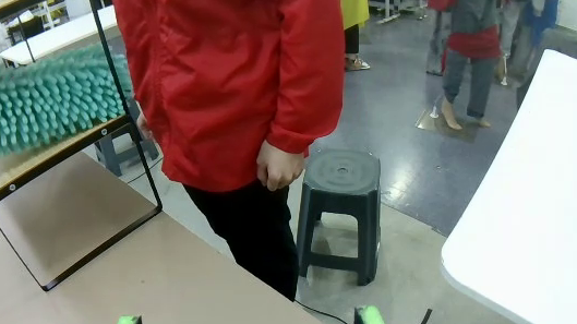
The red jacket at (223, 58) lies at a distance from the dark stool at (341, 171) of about 853mm.
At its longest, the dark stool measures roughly 442mm.
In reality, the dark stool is 284mm wide.
